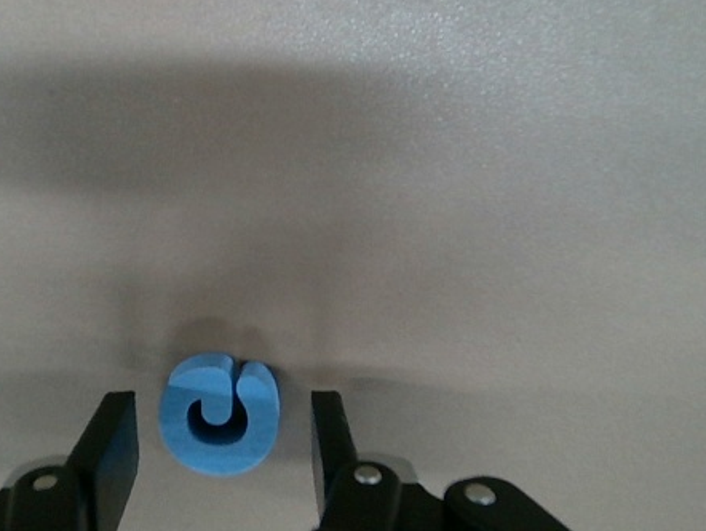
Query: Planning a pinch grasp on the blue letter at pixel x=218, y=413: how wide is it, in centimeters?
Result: 3.1 cm
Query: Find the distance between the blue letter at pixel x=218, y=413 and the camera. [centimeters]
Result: 15.8 cm
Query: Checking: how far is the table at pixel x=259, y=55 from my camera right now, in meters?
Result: 0.146 m
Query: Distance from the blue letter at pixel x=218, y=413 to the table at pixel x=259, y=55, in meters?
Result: 0.090 m
